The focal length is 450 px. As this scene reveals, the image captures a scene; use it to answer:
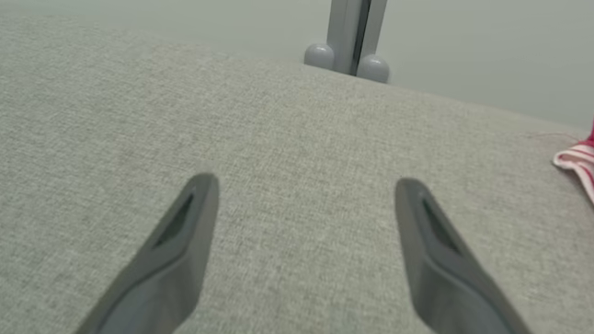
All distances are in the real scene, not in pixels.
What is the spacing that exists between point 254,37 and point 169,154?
425 mm

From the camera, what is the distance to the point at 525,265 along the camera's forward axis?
0.537 ft

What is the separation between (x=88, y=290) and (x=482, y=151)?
18.5 centimetres

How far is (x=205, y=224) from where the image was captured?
0.305 ft

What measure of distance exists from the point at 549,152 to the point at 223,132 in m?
0.169

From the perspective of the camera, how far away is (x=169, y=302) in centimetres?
7.9

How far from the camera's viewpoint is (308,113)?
0.234 meters

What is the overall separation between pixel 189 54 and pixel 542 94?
16.51 inches

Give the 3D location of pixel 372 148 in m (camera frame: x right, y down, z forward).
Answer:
(0.036, -0.009, 0.214)

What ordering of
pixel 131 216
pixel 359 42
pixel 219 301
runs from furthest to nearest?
pixel 359 42 → pixel 131 216 → pixel 219 301

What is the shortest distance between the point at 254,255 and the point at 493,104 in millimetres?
469

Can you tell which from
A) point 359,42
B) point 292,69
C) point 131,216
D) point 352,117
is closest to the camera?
point 131,216

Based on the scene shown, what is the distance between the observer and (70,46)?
274mm

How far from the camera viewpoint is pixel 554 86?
0.501m

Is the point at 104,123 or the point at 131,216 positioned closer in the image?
the point at 131,216

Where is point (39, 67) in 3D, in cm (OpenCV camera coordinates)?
(-14.0, -5.4, 24.3)

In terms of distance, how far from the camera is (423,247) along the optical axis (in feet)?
0.274

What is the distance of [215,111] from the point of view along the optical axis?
0.225 metres

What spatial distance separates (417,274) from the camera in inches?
3.31

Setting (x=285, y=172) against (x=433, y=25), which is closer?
(x=285, y=172)

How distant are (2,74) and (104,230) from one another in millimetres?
136

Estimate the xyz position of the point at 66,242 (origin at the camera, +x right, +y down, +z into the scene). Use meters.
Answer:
(-0.078, 0.025, 0.152)

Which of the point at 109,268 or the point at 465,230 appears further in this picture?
the point at 465,230
